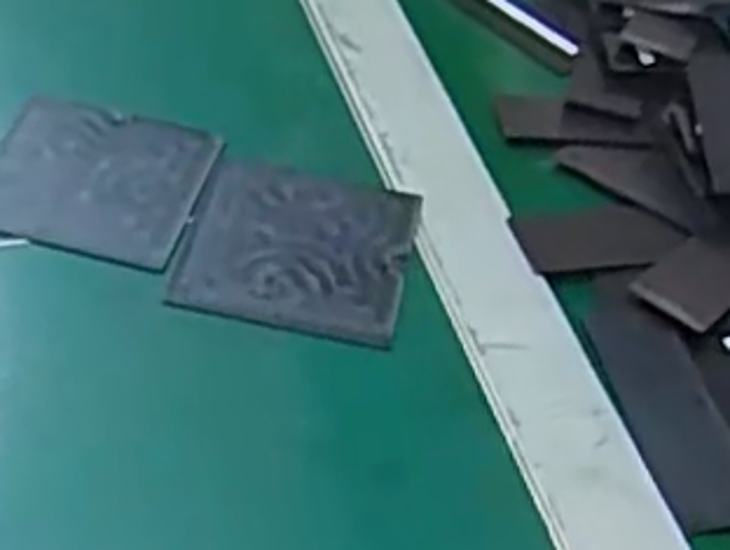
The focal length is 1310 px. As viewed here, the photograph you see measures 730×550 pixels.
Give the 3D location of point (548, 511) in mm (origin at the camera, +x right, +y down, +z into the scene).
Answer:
(57, 74, 411)

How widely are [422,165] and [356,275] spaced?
65 millimetres

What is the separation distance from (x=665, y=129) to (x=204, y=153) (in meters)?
0.189

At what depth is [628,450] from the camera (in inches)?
17.01

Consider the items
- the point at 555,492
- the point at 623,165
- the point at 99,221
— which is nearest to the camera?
the point at 555,492

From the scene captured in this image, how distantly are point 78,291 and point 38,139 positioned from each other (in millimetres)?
79

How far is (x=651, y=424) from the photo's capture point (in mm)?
442

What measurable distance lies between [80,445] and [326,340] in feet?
0.306

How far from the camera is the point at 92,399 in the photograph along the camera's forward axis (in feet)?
1.365

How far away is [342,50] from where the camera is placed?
56.6 centimetres

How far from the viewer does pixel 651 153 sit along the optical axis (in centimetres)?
54.7

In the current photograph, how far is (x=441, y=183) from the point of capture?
508 millimetres

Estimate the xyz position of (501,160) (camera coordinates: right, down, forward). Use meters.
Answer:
(0.054, -0.046, 0.541)

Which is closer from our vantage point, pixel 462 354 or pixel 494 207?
pixel 462 354

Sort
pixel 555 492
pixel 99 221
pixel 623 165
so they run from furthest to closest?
pixel 623 165
pixel 99 221
pixel 555 492

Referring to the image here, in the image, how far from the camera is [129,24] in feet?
3.045

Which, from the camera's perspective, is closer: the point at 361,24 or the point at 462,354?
the point at 462,354

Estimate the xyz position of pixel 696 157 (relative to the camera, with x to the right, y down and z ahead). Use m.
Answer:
(0.130, -0.045, 0.538)

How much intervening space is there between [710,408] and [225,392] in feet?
0.526

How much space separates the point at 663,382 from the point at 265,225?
15.0cm

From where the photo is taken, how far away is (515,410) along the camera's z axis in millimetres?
437

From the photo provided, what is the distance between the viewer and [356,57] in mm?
562
